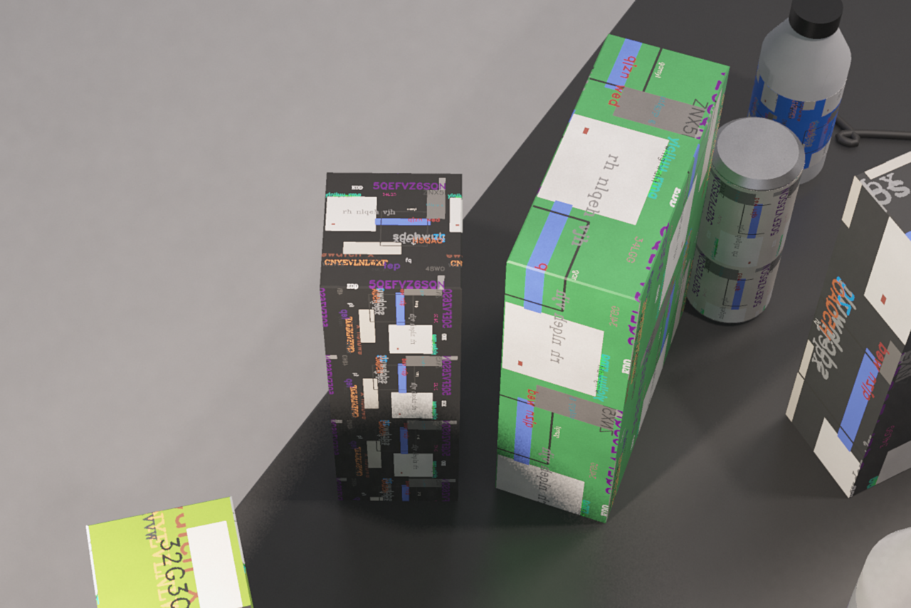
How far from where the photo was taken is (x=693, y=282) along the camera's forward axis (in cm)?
108.4

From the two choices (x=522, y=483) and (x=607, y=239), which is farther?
(x=522, y=483)

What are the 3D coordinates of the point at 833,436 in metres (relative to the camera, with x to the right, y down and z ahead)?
(0.211, 0.074, 1.013)

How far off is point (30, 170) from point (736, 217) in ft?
3.97

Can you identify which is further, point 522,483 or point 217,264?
point 217,264

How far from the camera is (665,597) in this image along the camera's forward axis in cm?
98.9

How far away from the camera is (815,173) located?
1162mm

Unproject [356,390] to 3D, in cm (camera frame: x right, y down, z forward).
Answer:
(-5.1, 4.4, 93.1)

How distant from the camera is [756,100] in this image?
1.12m

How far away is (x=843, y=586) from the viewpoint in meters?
0.99

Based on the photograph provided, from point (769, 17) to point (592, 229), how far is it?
44.0 cm

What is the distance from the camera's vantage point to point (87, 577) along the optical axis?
174.2 cm

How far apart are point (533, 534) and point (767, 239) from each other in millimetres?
213

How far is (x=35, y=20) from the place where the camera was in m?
2.18

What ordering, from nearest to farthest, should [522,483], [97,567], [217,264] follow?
[97,567] → [522,483] → [217,264]

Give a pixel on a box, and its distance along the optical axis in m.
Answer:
(603, 274), 0.852 m

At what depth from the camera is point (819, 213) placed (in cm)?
114.7

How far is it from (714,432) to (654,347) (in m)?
0.09
